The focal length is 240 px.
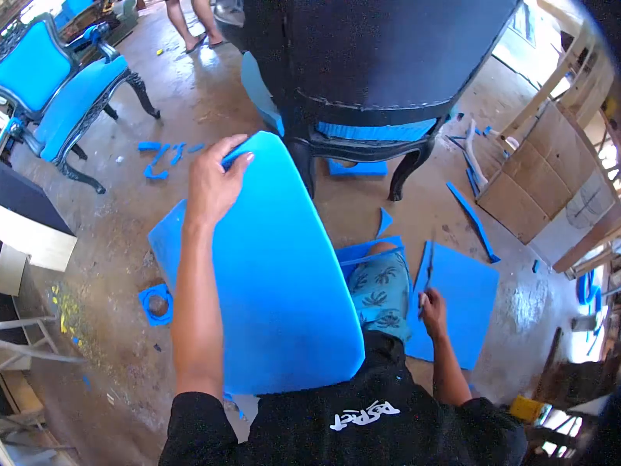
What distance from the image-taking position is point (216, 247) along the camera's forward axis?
0.432 metres

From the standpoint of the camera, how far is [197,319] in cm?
28.2

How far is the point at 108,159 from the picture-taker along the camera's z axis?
0.975 meters

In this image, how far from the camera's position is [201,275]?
0.955 feet

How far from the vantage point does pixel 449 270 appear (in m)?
0.767

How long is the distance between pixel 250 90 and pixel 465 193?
0.968m

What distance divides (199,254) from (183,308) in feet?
0.268

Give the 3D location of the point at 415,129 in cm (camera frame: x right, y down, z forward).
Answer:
(22.8, -21.5, 43.9)

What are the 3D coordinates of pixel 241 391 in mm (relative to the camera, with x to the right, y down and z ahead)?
(-211, 523, 632)

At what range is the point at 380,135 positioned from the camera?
45.5cm

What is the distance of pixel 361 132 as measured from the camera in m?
0.446

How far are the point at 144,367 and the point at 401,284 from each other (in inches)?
40.06

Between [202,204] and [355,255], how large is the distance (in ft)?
1.981

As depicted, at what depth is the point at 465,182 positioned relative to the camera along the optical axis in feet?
3.037

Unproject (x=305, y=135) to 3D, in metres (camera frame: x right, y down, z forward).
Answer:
(-0.006, -0.209, 0.483)

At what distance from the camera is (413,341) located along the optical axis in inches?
28.10

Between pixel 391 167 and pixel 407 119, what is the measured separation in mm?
516
